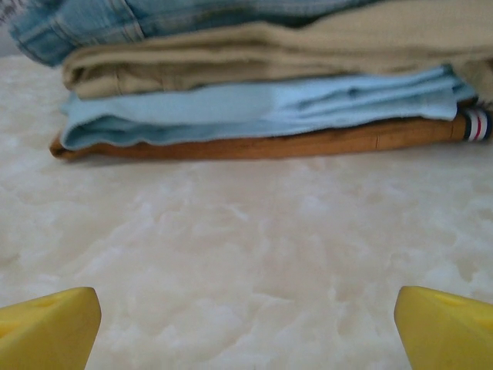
> Give the up/down error between the gripper's forward axis and the denim at <77, 23>, measured in the wrist camera view. Measure in inches. Use a full sentence.
Viewed through the wrist-mounted camera, the denim at <77, 23> is displaced vertically from the gripper's boresight by 3.3 inches up.
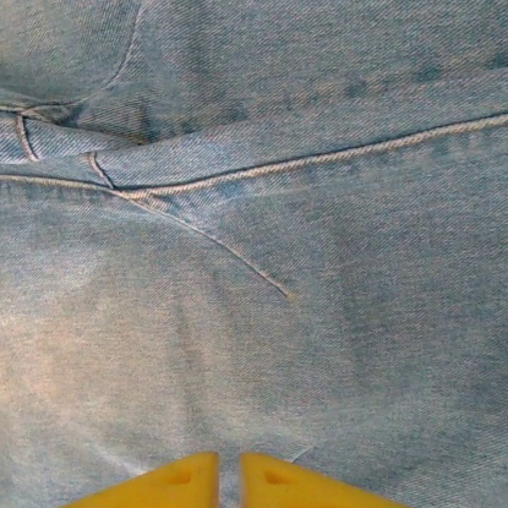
> Give the up/down error between the gripper's forward axis and the trousers at <326, 240>, measured in the wrist camera view. Measure in inches. Use a full sentence.
Viewed through the wrist-mounted camera, the trousers at <326, 240> are displaced vertically from the gripper's boresight by 0.3 inches up.
